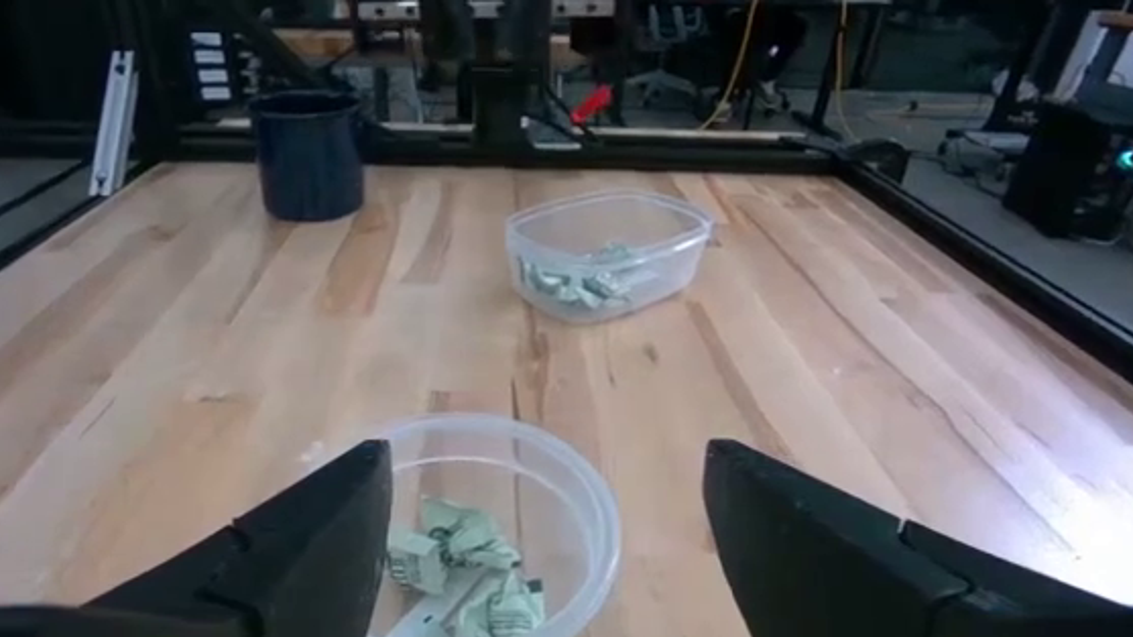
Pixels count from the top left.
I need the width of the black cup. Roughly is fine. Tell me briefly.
The estimated width of the black cup is 3 inches.
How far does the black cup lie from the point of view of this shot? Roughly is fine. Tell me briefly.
The black cup has a depth from the camera of 20 inches.
